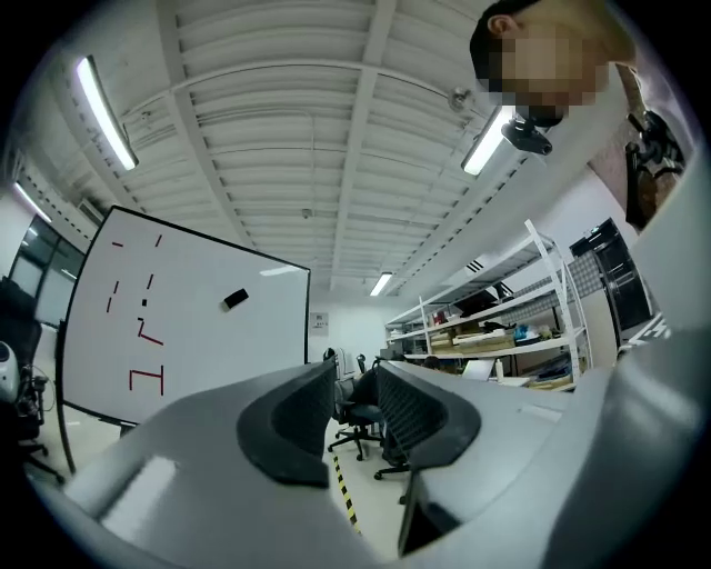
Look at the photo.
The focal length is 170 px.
sensor-to-surface at (289, 302) distance (feet) = 3
distance from camera to the surface at (386, 198) (feet) = 6
viewer distance to the surface at (392, 260) (feet) = 11
range the surface at (236, 369) to the surface at (236, 199) (feet) = 7
